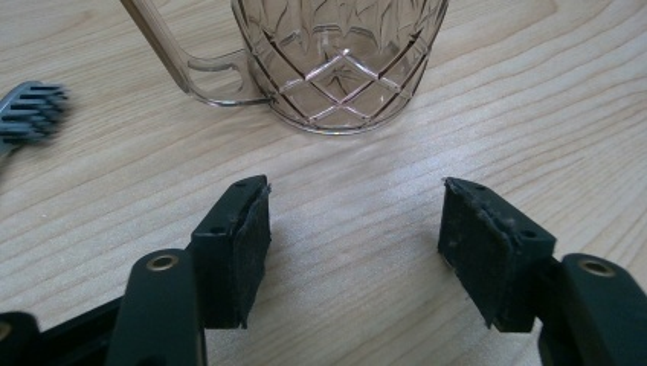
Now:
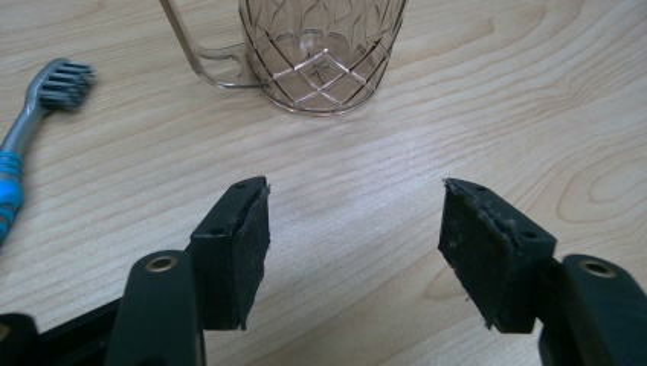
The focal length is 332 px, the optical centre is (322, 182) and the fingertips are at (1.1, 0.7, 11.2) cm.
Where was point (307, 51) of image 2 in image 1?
[324, 52]
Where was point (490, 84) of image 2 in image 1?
[561, 79]
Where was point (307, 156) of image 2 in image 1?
[326, 190]
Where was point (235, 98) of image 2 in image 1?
[237, 117]
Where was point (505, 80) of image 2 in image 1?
[581, 72]
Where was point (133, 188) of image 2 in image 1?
[111, 239]
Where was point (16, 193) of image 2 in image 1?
out of view
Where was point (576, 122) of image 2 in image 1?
out of view
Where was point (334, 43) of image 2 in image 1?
[358, 40]
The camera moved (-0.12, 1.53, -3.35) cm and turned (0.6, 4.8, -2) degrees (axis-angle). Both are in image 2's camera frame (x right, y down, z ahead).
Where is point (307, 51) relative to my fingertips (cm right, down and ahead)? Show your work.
Same point in image 1: (324, 52)
Lens distortion: small
Corrected for the turn = (324, 52) rotated by (-0.6, -4.8, 2) degrees = (301, 55)
Shift in x = 301 - 307 = -6 px, too small to triangulate
Depth by eye ≈ 13.2 cm
Right of the camera = (x - centre x) · depth / focal length = (307 - 322) · 13.2 / 332 = -0.6 cm
Down from the camera = (y - centre y) · depth / focal length = (51 - 182) · 13.2 / 332 = -5.2 cm
Offset = (right, down, depth) - fingertips = (-0.6, -5.2, 13.2) - (1.1, 0.7, 11.2) = (-1.7, -5.9, 2.0) cm
Between the fingers? no
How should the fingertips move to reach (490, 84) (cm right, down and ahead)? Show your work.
Same point in image 1: (561, 79)
Lens distortion: small
Corrected for the turn = (561, 79) rotated by (-0.6, -4.8, 2) degrees = (524, 96)
Shift in x = 524 - 490 = 34 px
Pixels from centre = 524 - 322 = 202 px
Depth = (focal length · move right - pixels from centre · move ahead) / shift = (332 · (-0.12) - 202 · (-3.35)) / 34 = (-39.84 - (-676.7)) / 34 = 636.86 / 34 = 18.7 cm
Right of the camera ≈ 9.6 cm
Down from the camera ≈ -5.6 cm
Offset = (right, down, depth) - fingertips = (9.6, -5.6, 18.7) - (1.1, 0.7, 11.2) = (8.5, -6.3, 7.5) cm
Between the fingers? no
